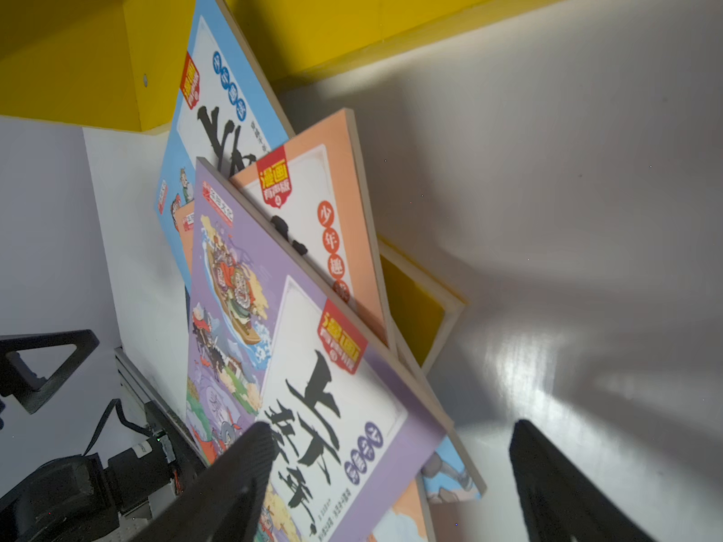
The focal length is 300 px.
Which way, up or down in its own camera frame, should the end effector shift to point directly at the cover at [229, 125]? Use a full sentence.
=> Per the wrist feed, pointing the jaws at the cover at [229, 125] needs a move up.
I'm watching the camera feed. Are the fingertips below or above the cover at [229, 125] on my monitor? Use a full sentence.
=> In the shot, the fingertips are below the cover at [229, 125].
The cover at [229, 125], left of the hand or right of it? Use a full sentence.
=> Relative to the gripper, the cover at [229, 125] is on the left.
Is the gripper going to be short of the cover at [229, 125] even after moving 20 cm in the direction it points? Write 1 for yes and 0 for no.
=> 0
